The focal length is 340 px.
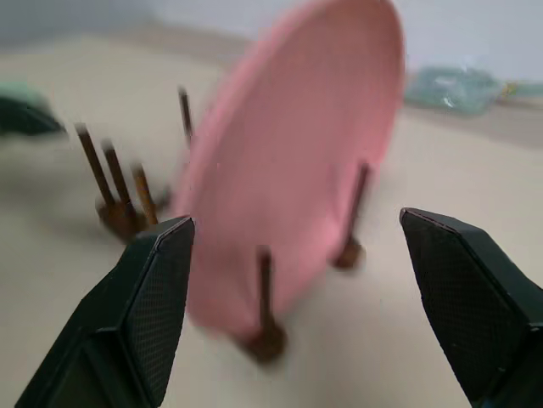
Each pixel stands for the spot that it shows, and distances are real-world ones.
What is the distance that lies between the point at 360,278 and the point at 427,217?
0.183 m

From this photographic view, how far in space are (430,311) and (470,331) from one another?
16 millimetres

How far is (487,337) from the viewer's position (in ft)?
0.212

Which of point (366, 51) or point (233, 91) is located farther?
point (366, 51)

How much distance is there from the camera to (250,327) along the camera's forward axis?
7.49 inches

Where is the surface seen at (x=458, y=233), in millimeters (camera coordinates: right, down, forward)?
(43, 7, 75)

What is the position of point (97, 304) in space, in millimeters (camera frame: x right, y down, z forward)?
(-31, 18, 60)

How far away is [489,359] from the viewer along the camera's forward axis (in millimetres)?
64

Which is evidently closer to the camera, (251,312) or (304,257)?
(251,312)

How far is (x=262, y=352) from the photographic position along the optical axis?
20.4 centimetres

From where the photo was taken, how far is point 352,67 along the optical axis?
19.4cm

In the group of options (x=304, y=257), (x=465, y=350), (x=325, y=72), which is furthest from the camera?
(x=304, y=257)

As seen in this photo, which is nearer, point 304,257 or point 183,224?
point 183,224

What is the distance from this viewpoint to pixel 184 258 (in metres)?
0.090

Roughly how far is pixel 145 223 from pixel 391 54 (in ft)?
0.731

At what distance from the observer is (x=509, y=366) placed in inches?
2.37

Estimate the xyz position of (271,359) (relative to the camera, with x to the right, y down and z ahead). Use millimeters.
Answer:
(2, 98, 209)

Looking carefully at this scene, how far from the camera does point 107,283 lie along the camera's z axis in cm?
6.4

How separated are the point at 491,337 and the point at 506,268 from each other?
0.014 m

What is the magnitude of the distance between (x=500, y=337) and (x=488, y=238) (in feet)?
0.069

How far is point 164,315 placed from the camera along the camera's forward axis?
0.240ft

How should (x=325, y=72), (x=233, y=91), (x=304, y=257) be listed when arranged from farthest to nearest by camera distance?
(x=304, y=257) → (x=325, y=72) → (x=233, y=91)

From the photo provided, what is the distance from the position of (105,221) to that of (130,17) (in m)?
0.842
